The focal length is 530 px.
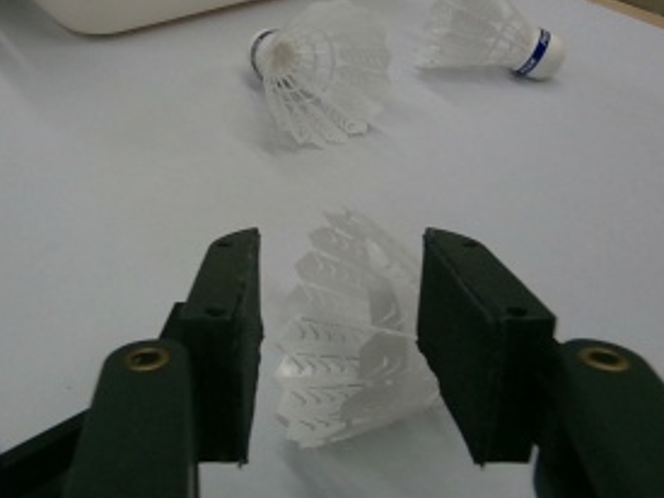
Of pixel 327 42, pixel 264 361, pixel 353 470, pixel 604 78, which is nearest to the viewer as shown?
pixel 353 470

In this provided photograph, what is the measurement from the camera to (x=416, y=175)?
0.24 m

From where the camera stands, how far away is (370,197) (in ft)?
0.74

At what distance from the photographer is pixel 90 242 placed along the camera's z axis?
0.19m

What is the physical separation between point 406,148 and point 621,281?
10.6cm

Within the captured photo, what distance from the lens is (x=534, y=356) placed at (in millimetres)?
75

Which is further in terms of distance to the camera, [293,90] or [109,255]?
[293,90]

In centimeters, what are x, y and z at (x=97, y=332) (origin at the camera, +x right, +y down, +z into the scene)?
(-7.5, 2.7, 16.3)

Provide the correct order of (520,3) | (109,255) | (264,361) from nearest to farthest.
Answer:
(264,361) → (109,255) → (520,3)

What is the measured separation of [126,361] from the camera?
6.8cm

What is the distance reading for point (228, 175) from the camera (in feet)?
0.74

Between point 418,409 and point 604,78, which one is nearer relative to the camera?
point 418,409

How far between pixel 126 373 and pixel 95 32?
11.39 inches

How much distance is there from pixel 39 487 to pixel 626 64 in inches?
15.33

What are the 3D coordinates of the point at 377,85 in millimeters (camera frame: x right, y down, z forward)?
(22, -79, 255)

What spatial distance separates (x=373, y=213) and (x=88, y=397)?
126 mm

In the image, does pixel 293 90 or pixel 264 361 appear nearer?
pixel 264 361

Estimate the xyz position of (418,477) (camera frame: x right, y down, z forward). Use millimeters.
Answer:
(23, 62, 145)

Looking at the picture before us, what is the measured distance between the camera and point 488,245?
0.698 feet

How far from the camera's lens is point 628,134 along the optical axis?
0.28 metres

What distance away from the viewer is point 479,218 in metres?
0.22

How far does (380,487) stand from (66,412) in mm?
90

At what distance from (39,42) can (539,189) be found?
0.28 meters
